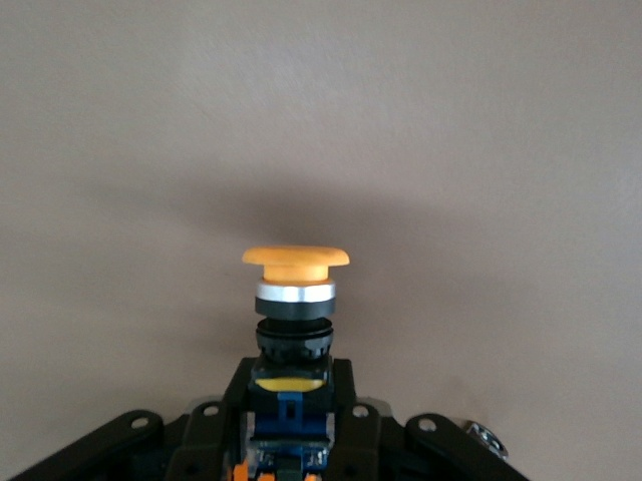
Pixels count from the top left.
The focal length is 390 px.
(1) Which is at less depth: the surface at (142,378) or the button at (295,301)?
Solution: The button at (295,301)
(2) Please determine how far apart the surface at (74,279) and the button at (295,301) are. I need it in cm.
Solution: About 19.7 centimeters
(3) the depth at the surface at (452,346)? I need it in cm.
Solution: About 27.0 centimeters
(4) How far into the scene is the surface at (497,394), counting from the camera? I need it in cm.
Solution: About 28.1 centimeters
